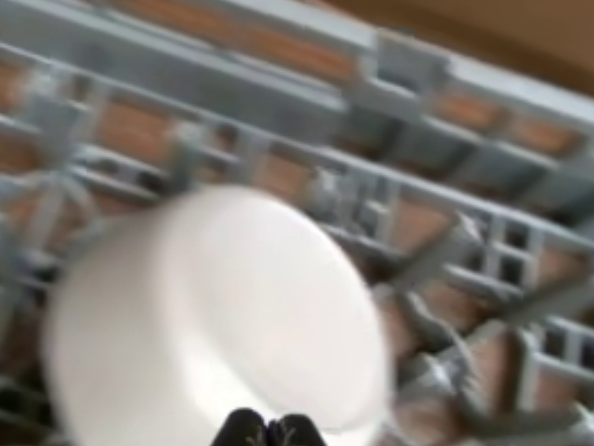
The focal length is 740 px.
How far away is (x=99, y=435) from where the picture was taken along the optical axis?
196 mm

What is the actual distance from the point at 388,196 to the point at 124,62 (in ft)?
0.43

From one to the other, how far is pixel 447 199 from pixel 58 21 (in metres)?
0.18

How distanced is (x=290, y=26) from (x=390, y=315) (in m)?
0.14

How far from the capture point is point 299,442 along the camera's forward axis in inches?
3.28

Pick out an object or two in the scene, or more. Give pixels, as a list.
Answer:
- pale bowl [212,340]

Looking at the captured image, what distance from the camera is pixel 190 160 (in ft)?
0.96

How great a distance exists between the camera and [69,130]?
11.84 inches

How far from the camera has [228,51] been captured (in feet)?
0.95

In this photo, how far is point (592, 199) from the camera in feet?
1.04

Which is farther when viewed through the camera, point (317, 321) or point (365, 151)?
point (365, 151)

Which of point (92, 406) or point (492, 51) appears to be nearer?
point (92, 406)

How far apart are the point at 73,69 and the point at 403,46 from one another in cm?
15.1

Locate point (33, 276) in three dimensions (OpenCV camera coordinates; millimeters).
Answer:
(-108, 22, 300)

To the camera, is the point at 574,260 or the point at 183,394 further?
the point at 574,260

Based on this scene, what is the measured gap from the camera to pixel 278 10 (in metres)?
0.25

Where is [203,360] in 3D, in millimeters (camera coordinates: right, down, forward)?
(-24, 35, 192)

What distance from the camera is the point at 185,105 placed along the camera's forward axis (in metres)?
0.33
